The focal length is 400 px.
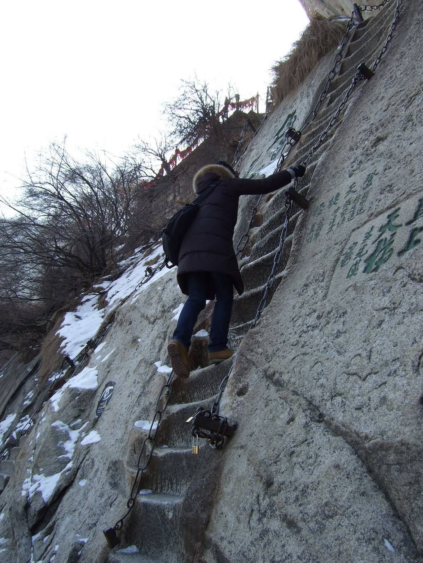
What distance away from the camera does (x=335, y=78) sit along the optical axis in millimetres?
5676

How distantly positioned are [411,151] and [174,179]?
9.41 m

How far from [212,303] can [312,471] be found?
248cm

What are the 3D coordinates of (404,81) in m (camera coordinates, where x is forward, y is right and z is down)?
(3.10, 1.49, -1.55)

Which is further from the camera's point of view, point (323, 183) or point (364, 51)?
point (364, 51)

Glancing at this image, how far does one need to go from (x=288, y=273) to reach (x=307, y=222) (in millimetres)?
570

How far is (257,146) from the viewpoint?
7.70 m

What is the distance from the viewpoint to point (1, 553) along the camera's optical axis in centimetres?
382

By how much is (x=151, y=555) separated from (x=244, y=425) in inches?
45.3

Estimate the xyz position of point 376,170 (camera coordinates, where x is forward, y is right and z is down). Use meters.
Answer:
(2.70, 1.11, -0.75)

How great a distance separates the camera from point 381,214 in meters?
2.33

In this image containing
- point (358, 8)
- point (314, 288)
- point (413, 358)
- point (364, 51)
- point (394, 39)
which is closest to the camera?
point (413, 358)

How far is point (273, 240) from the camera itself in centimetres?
375

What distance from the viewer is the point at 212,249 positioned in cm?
319

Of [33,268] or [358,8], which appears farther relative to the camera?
[33,268]

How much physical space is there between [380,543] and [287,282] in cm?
167

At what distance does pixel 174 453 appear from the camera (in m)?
2.76

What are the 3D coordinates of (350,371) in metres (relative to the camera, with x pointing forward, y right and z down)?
(1.78, 0.62, 0.40)

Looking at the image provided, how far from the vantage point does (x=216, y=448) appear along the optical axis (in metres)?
2.22

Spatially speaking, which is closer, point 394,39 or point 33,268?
point 394,39

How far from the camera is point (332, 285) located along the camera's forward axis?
2.30m

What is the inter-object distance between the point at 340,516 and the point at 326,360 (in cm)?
68

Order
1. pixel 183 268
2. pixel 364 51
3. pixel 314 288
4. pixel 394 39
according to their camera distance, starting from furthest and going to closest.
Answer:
pixel 364 51, pixel 394 39, pixel 183 268, pixel 314 288
